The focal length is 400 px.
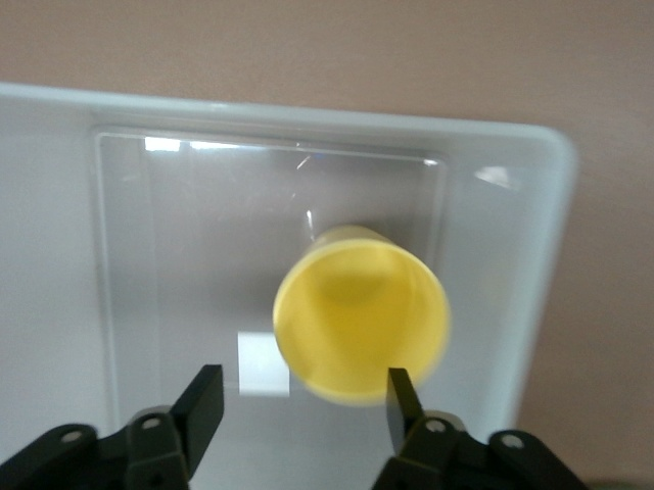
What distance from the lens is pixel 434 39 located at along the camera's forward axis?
0.222 m

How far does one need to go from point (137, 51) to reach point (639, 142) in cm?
29.9

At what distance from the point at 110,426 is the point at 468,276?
27.1 cm

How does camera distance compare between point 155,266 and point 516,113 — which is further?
point 155,266

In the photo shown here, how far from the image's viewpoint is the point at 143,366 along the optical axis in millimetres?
270

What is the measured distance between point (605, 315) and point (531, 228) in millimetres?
83

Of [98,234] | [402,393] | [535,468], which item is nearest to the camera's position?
[535,468]

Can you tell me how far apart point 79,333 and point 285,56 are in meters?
0.222

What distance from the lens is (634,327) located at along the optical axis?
10.44 inches

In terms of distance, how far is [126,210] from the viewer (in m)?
0.244

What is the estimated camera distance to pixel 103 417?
0.278 metres

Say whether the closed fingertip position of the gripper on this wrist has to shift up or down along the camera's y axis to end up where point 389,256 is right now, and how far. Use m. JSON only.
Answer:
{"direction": "up", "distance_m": 0.058}

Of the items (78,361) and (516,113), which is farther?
(78,361)

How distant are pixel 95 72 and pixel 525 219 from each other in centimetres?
27.1

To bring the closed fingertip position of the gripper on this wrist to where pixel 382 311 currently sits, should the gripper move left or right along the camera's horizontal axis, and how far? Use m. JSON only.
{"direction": "right", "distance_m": 0.042}

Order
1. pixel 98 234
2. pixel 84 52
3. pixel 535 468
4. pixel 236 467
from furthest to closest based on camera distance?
pixel 236 467 → pixel 98 234 → pixel 84 52 → pixel 535 468

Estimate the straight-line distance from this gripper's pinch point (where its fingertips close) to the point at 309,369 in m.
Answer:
0.025

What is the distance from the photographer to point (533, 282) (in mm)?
257

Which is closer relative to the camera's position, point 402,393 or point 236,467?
point 402,393

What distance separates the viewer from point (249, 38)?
0.222 m

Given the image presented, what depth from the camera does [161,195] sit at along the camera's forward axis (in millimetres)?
242

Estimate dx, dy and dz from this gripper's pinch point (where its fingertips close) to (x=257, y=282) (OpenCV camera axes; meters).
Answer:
(-0.037, -0.041, 0.092)

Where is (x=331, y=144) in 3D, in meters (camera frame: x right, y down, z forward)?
(0.001, -0.062, 0.235)

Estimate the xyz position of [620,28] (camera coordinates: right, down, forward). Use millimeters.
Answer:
(163, -125, 221)

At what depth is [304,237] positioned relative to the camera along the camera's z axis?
0.250 meters

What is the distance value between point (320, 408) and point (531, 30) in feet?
0.892

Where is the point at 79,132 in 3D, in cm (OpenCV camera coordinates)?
(-14.6, -6.8, 22.8)
